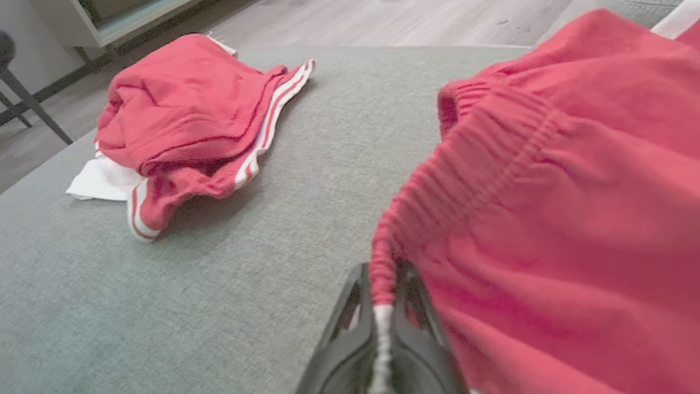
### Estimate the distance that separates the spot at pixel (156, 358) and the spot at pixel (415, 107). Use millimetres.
211 millimetres

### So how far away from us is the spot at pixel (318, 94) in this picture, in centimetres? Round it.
35 centimetres

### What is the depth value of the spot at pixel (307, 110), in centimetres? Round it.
33 centimetres

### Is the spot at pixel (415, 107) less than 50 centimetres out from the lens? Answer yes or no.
yes

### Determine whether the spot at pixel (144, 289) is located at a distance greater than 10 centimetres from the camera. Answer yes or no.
yes

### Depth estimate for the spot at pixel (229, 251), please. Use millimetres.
230 millimetres

